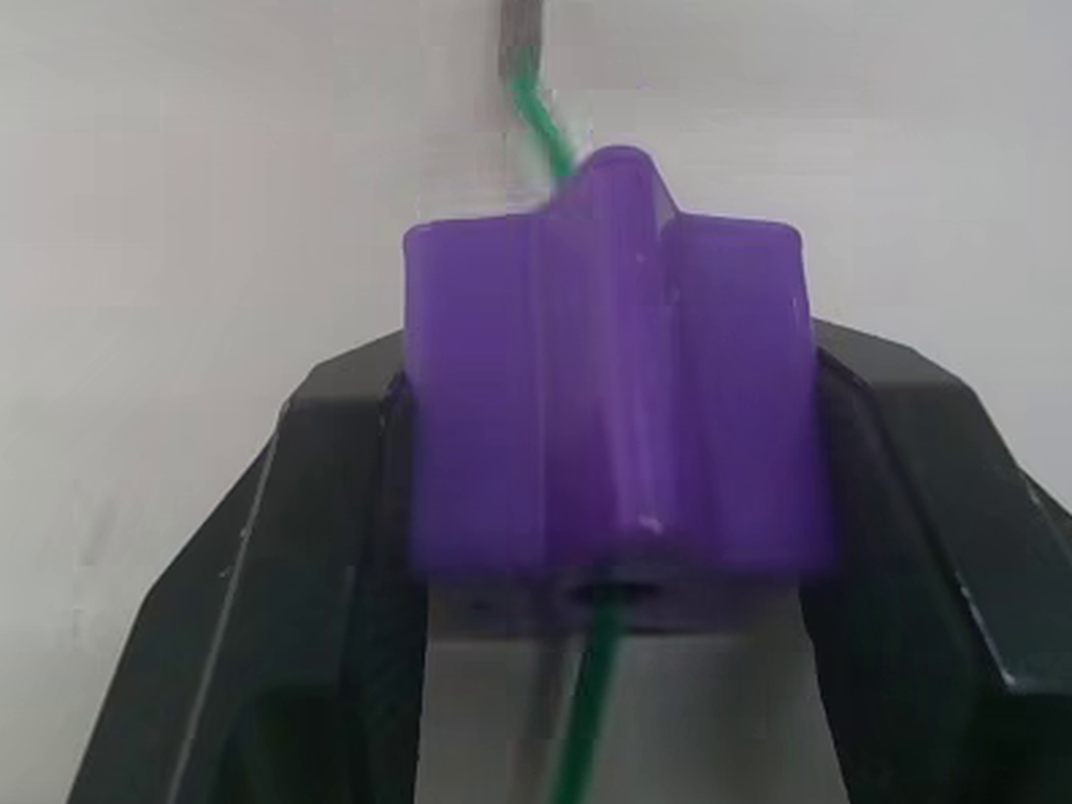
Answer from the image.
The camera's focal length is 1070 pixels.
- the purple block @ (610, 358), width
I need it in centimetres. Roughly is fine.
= 3
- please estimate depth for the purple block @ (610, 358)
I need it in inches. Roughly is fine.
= 3
